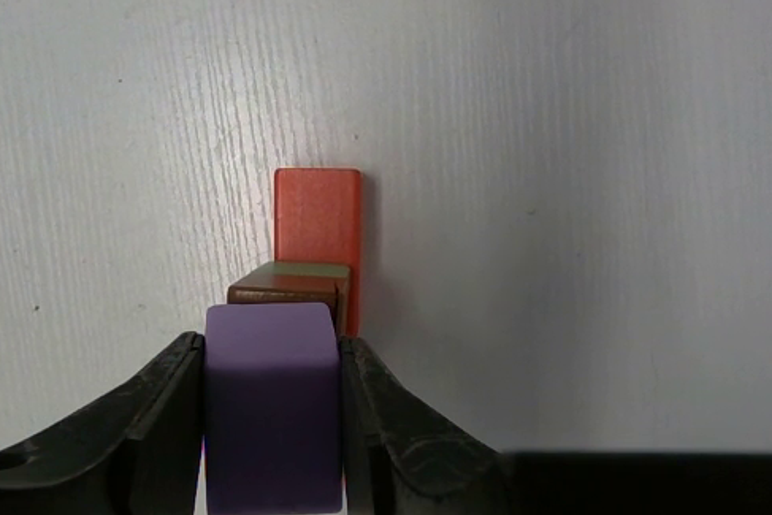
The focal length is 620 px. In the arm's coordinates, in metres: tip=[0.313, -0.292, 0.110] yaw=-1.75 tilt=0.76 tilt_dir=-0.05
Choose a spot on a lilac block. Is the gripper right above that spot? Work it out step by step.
Lilac block: at (270, 401)
Going straight down, the gripper lands at: (274, 351)
Gap right in the image: about 0.002 m
Gap up in the image: about -0.007 m
Image right, in the arm's axes = (cos(yaw), sin(yaw)) = (cos(-1.75), sin(-1.75)) = (-0.178, -0.984)
Image up, in the arm's axes = (-sin(yaw), cos(yaw)) = (0.984, -0.178)
Move = gap right * image right + gap up * image up = 0.002 * (-0.178, -0.984) + (-0.007) * (0.984, -0.178) = (-0.007, -0.001) m
Goal = tip + move = (0.313, -0.292) + (-0.007, -0.001) = (0.306, -0.293) m
Length of the move = sqrt((-0.007)^2 + (-0.001)^2) = 0.007 m
Lined up (within 0.02 m)? 0.007 < 0.02, so yes
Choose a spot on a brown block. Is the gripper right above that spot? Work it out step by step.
Brown block: at (289, 284)
Going straight down, the gripper lands at: (274, 351)
Gap right in the image: about 0.001 m
Gap up in the image: about 0.013 m
Image right, in the arm's axes = (cos(yaw), sin(yaw)) = (cos(-1.75), sin(-1.75)) = (-0.178, -0.984)
Image up, in the arm's axes = (-sin(yaw), cos(yaw)) = (0.984, -0.178)
Move = gap right * image right + gap up * image up = 0.001 * (-0.178, -0.984) + 0.013 * (0.984, -0.178) = (0.013, -0.003) m
Goal = tip + move = (0.313, -0.292) + (0.013, -0.003) = (0.326, -0.295) m
Length of the move = sqrt(0.013^2 + (-0.003)^2) = 0.013 m
Lined up (within 0.02 m)? 0.013 < 0.02, so yes
